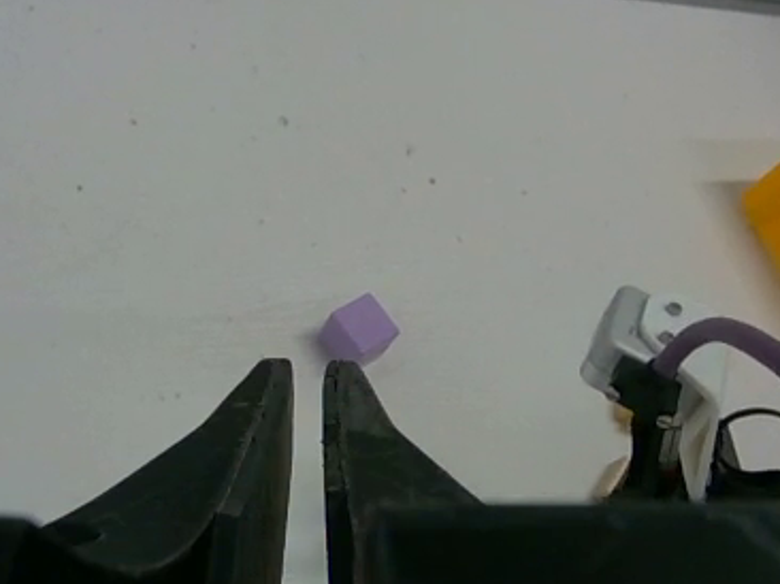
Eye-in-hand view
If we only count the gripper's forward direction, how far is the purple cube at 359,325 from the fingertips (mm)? 178
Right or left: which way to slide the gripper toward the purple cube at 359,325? right
